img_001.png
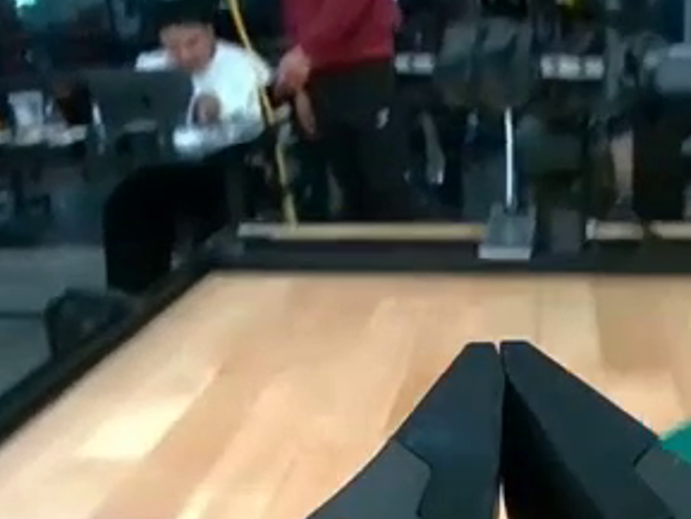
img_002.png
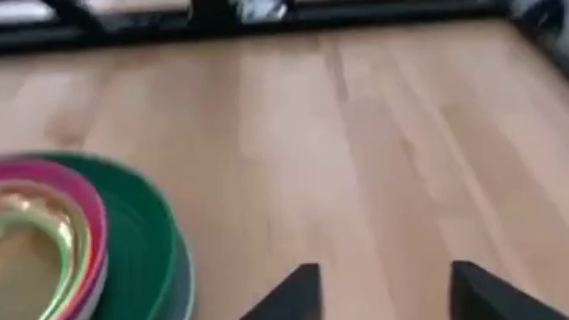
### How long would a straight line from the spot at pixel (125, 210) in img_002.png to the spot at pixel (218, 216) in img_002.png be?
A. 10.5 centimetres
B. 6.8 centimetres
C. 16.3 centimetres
B

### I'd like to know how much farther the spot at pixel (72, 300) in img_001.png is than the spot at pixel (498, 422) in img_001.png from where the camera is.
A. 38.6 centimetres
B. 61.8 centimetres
B

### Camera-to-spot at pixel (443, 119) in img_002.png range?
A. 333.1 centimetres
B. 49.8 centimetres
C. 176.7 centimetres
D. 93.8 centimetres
B

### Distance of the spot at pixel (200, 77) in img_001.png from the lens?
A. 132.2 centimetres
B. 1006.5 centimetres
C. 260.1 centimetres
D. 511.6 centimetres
C

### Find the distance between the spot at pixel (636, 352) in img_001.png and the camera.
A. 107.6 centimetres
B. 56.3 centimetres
B

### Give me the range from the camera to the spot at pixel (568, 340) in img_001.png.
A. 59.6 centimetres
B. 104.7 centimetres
A

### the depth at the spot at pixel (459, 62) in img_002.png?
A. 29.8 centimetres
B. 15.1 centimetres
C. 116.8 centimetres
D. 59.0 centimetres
D

